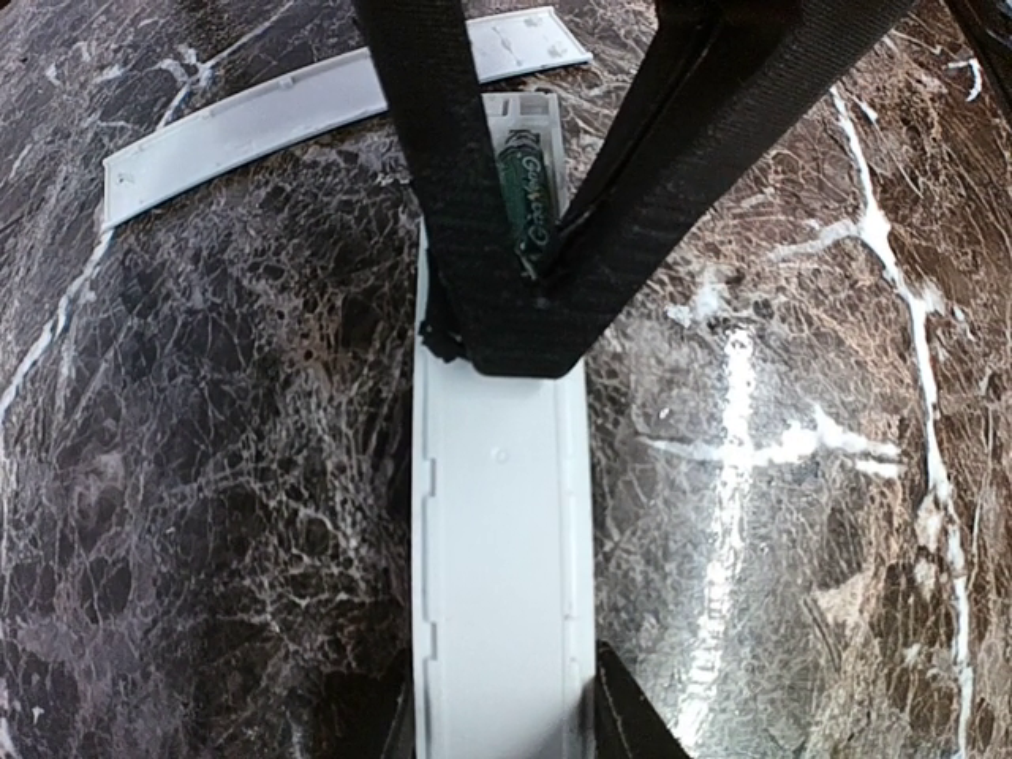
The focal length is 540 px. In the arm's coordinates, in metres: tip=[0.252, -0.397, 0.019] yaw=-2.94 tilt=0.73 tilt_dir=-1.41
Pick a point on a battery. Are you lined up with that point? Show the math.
Battery: at (525, 181)
Spot straight below the gripper: (505, 669)
Offset right in the picture: about 0.005 m
Offset up in the picture: about 0.089 m
Picture right, in the arm's axes = (cos(yaw), sin(yaw)) = (cos(-2.94), sin(-2.94)) = (-0.980, -0.200)
Picture up, in the arm's axes = (-sin(yaw), cos(yaw)) = (0.200, -0.980)
Move = offset right * picture right + offset up * picture up = 0.005 * (-0.980, -0.200) + 0.089 * (0.200, -0.980) = (0.013, -0.088) m
Target = tip + move = (0.252, -0.397) + (0.013, -0.088) = (0.265, -0.485) m
Length of the move = sqrt(0.013^2 + (-0.088)^2) = 0.089 m
Lined up (within 0.02 m)? 0.089 >= 0.02, so no
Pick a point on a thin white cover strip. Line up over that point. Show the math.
Thin white cover strip: at (324, 95)
Spot straight below the gripper: (505, 669)
Offset right in the picture: about -0.047 m
Offset up in the picture: about 0.142 m
Picture right, in the arm's axes = (cos(yaw), sin(yaw)) = (cos(-2.94), sin(-2.94)) = (-0.980, -0.200)
Picture up, in the arm's axes = (-sin(yaw), cos(yaw)) = (0.200, -0.980)
Move = offset right * picture right + offset up * picture up = -0.047 * (-0.980, -0.200) + 0.142 * (0.200, -0.980) = (0.074, -0.130) m
Target = tip + move = (0.252, -0.397) + (0.074, -0.130) = (0.326, -0.527) m
Length of the move = sqrt(0.074^2 + (-0.130)^2) = 0.150 m
Already lined up (within 0.02 m)? 0.150 >= 0.02, so no
